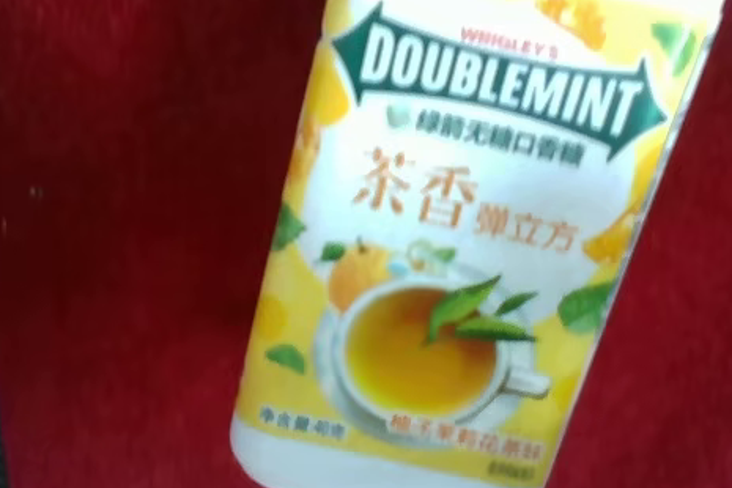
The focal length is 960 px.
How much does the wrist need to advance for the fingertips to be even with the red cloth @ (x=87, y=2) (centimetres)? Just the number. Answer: 4.4
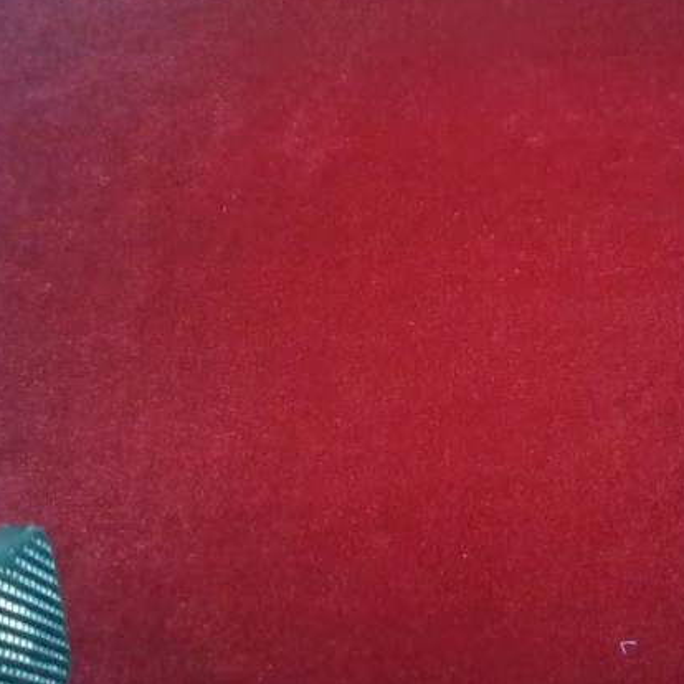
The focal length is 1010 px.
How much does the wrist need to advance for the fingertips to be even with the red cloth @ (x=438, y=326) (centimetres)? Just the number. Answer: 30.3
